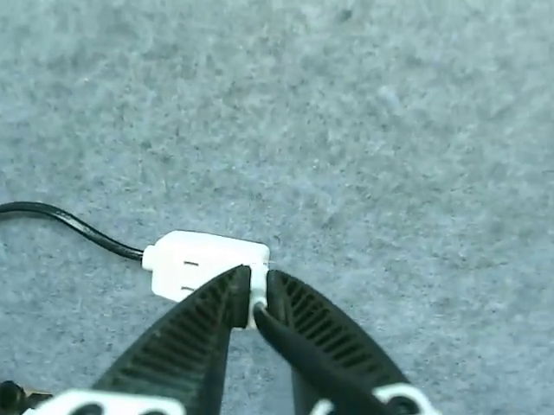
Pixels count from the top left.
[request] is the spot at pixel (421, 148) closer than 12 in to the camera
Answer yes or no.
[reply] yes
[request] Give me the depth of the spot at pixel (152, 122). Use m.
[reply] 0.174 m
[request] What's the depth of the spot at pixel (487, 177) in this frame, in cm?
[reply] 16.6 cm
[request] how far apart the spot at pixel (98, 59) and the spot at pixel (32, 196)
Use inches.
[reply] 2.9 in
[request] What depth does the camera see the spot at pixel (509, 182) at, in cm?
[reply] 16.5 cm
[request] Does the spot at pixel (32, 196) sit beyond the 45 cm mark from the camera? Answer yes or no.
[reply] no
